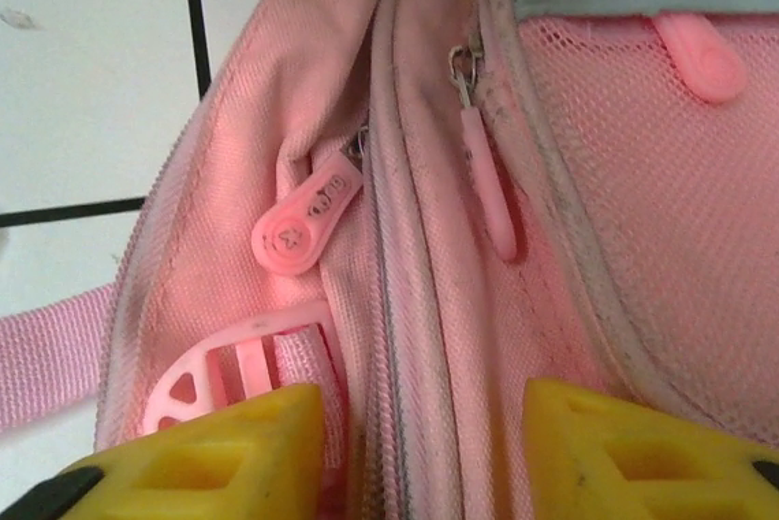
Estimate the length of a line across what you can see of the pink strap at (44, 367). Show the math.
True span ~ 2.4 cm
Edge pixels: (28, 313), (57, 410)
Span in the image = sqrt((57 - 28)**2 + (410 - 313)**2) = 101 px
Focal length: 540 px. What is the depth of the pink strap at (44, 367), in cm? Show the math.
Distance from the camera = focal length * true span / span in the image = 540 * 2.4 / 101 = 12.8 cm
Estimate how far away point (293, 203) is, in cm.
10.2
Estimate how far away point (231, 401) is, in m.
0.089
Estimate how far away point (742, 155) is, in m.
0.115
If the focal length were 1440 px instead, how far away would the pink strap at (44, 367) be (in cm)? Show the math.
Distance from the camera = focal length * true span / span in the image = 1440 * 2.4 / 101 = 34.2 cm
